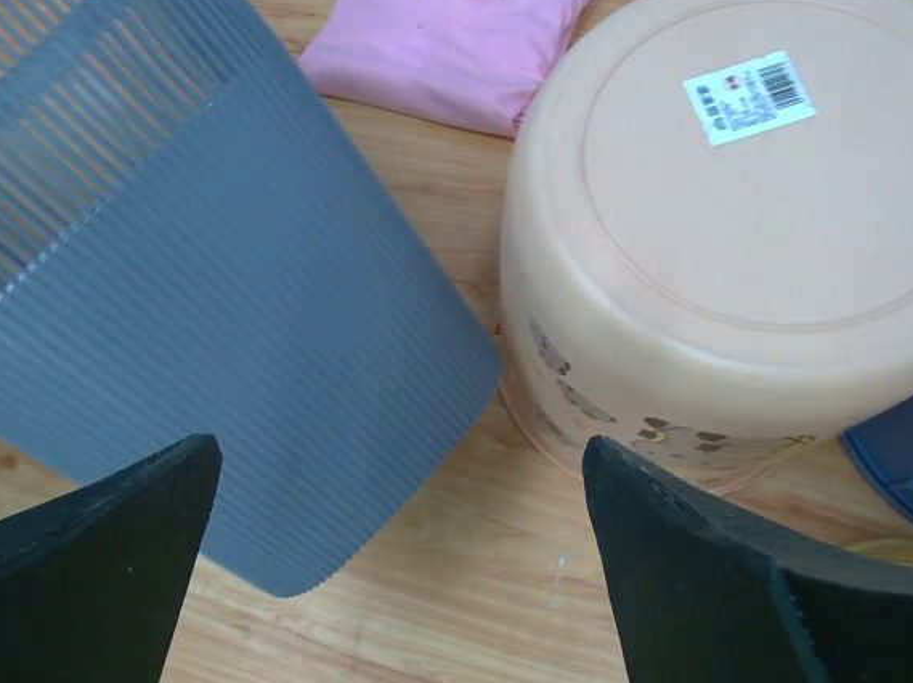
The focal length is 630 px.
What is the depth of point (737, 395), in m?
0.23
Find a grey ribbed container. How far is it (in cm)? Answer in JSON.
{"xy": [164, 255], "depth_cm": 24.7}
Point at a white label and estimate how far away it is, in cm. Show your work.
Location: (742, 101)
Edge pixels: (698, 114), (801, 82)
Size in pixels = sqrt((801 - 698)^2 + (114 - 82)^2) = 108 px
Actual size: about 4.2 cm
Distance = focal length * actual size / size in pixels = 630 * 4.2 / 108 = 24.5 cm
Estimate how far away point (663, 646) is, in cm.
10.2
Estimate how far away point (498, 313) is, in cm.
50.2
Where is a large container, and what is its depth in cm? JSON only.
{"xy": [724, 255], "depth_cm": 23.2}
